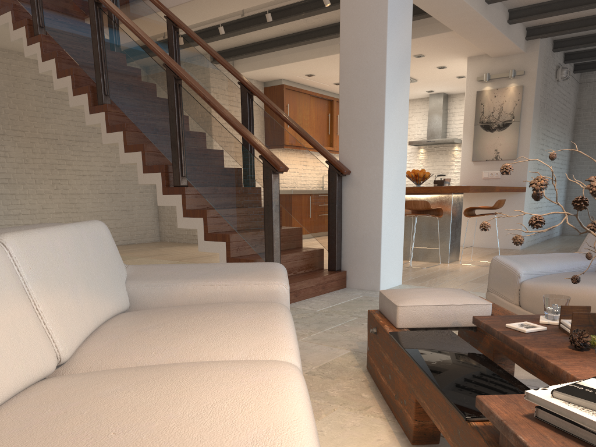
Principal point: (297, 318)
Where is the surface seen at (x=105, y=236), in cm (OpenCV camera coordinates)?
(-80, -34, 210)

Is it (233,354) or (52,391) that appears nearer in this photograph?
(52,391)

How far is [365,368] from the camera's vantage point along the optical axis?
8.31 ft

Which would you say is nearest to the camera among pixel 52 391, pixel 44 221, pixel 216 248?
pixel 52 391

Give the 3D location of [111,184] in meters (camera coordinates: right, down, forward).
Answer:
(-3.19, -2.28, 8.69)

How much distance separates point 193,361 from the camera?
145 cm

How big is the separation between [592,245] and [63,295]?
2.74 meters

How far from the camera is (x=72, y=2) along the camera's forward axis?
4.78 meters

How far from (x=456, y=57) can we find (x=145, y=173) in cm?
549

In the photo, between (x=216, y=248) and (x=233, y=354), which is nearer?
(x=233, y=354)

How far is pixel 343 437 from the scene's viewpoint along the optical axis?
182cm

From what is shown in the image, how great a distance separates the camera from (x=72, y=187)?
8.14 meters

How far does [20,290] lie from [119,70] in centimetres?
400

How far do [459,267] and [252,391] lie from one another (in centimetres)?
527

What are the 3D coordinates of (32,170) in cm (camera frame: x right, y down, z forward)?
(-398, -222, 761)

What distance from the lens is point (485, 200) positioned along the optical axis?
7836mm

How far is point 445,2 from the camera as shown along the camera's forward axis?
17.1 ft

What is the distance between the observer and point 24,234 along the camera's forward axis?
1.46 metres

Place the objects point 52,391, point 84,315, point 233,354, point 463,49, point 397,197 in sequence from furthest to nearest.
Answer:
point 463,49 → point 397,197 → point 84,315 → point 233,354 → point 52,391

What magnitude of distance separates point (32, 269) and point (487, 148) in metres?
7.59

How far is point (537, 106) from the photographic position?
289 inches

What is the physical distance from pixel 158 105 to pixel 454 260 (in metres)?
3.91

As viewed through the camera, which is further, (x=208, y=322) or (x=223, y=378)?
(x=208, y=322)
